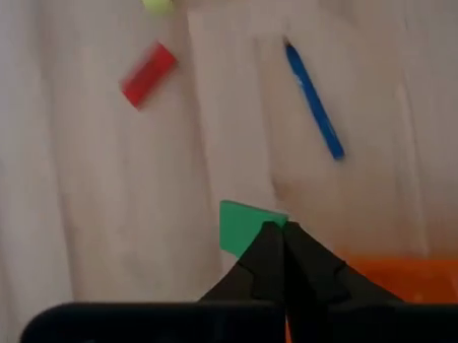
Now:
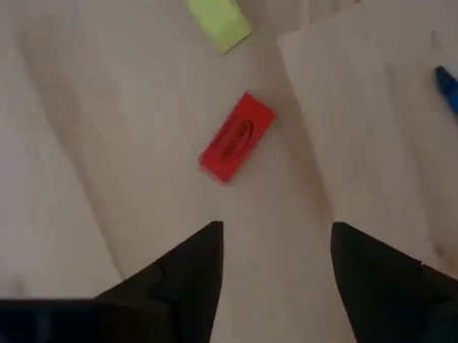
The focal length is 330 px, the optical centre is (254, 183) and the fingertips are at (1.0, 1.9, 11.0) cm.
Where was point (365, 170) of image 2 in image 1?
[230, 114]
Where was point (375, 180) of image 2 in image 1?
[236, 121]
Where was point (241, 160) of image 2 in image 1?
[147, 89]
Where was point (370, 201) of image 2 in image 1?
[231, 139]
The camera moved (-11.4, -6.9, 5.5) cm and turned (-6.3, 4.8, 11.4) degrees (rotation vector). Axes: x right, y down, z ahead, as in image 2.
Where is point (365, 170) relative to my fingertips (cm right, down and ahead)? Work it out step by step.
In image 1: (230, 114)
Lens distortion: small
With the camera's turn undone = (230, 114) rotated by (6.3, -4.8, -11.4) degrees = (184, 84)
Parallax in x = 184 - 365 = -181 px
Pixels from centre = 184 - 254 = -70 px
Depth = (focal length * move right - pixels from centre * move ahead) / parallax = (330 * (-11.4) - (-70) * 5.5) / (-181) = (-3762 - (-385)) / (-181) = -3377 / (-181) = 18.7 cm
Right of the camera = (x - centre x) * depth / focal length = (365 - 254) * 18.7 / 330 = 6.3 cm
Down from the camera = (y - centre y) * depth / focal length = (170 - 183) * 18.7 / 330 = -0.7 cm
Offset = (right, down, depth) - fingertips = (6.3, -0.7, 18.7) - (1.0, 1.9, 11.0) = (5.3, -2.6, 7.7) cm
Between the fingers? no
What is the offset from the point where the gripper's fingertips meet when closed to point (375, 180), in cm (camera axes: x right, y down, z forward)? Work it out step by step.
In image 1: (236, 121)
Lens distortion: small
With the camera's turn undone = (236, 121) rotated by (6.3, -4.8, -11.4) degrees = (191, 90)
Parallax in x = 191 - 375 = -184 px
Pixels from centre = 191 - 254 = -63 px
Depth = (focal length * move right - pixels from centre * move ahead) / parallax = (330 * (-11.4) - (-63) * 5.5) / (-184) = (-3762 - (-346.5)) / (-184) = -3415.5 / (-184) = 18.6 cm
Right of the camera = (x - centre x) * depth / focal length = (375 - 254) * 18.6 / 330 = 6.8 cm
Down from the camera = (y - centre y) * depth / focal length = (180 - 183) * 18.6 / 330 = -0.2 cm
Offset = (right, down, depth) - fingertips = (6.8, -0.2, 18.6) - (1.0, 1.9, 11.0) = (5.8, -2.1, 7.6) cm
Between the fingers? no
